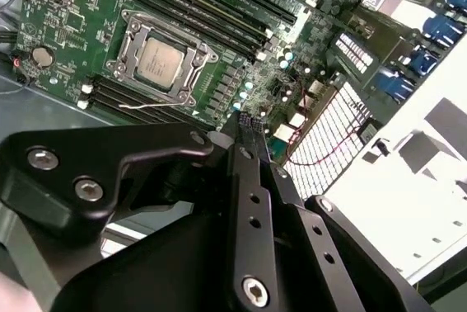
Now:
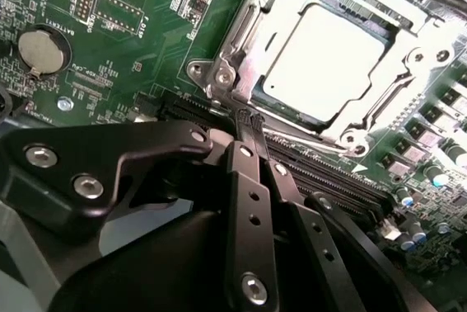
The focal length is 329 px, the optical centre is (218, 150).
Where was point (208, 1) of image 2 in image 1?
[111, 35]
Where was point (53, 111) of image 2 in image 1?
[47, 84]
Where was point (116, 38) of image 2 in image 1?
[74, 51]
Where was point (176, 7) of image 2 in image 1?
[98, 38]
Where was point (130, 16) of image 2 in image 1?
[80, 41]
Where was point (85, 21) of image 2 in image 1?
[61, 43]
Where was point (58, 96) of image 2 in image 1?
[50, 77]
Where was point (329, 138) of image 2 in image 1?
[172, 95]
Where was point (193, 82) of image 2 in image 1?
[109, 70]
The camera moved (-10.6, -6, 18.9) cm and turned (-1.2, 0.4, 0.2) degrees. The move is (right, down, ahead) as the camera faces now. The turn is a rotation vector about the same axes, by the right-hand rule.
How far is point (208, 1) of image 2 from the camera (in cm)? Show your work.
Match in image 1: (111, 35)
Lens distortion: small
Corrected for the turn = (111, 35) rotated by (1.2, -0.4, -0.2) degrees = (107, 27)
Parallax in x = 107 - 208 = -101 px
Pixels from centre = 107 - 218 = -111 px
Depth = (focal length * move right - pixels from centre * move ahead) / parallax = (329 * (-10.6) - (-111) * 18.9) / (-101) = (-3487.4 - (-2097.9)) / (-101) = -1389.5 / (-101) = 13.8 cm
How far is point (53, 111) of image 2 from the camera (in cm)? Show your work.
Match in image 1: (47, 84)
Lens distortion: small
Corrected for the turn = (47, 84) rotated by (1.2, -0.4, -0.2) degrees = (43, 77)
Parallax in y = 77 - 111 = -34 px
Pixels from centre = 77 - 150 = -73 px
Depth = (focal length * move down - pixels from centre * move ahead) / parallax = (329 * (-6) - (-73) * 18.9) / (-34) = (-1974 - (-1379.7)) / (-34) = -594.3 / (-34) = 17.5 cm
